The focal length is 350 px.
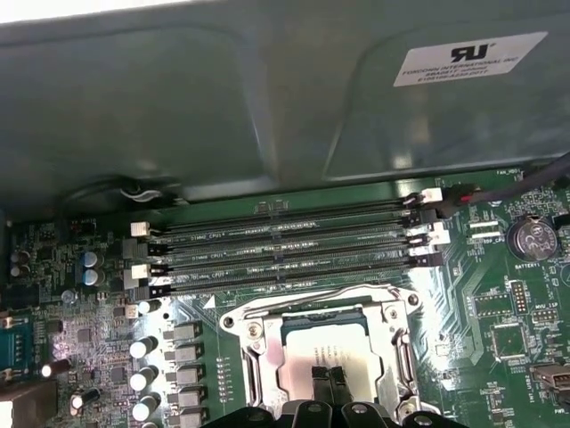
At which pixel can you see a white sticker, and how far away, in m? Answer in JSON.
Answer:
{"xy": [468, 58], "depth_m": 0.082}

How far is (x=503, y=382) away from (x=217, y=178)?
6.80 inches

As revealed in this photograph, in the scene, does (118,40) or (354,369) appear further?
(354,369)

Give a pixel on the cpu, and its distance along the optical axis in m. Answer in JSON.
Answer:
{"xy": [331, 350], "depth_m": 0.169}

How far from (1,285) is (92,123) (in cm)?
11.6

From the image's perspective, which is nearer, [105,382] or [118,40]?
[118,40]

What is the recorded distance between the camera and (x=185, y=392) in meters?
0.168

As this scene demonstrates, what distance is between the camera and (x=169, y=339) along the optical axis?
0.581 feet

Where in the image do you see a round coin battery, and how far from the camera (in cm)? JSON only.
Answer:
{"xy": [532, 239], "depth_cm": 17.8}

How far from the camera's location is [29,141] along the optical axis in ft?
0.337

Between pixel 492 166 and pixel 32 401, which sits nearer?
pixel 32 401

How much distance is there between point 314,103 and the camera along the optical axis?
0.098 m

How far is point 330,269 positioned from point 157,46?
0.449 ft

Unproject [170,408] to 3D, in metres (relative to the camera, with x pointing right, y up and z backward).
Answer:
(-0.057, -0.094, -0.172)

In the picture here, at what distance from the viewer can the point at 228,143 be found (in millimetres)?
123

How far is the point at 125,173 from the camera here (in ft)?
0.473

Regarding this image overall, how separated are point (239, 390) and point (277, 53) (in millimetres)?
158

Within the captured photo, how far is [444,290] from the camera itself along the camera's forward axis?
0.591ft

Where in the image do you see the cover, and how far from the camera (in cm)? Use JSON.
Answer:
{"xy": [268, 358], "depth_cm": 17.0}

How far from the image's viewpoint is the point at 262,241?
18.3cm

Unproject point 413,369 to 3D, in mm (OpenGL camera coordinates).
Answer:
(62, -73, -170)

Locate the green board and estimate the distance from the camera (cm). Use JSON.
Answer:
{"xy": [499, 304], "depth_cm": 17.9}
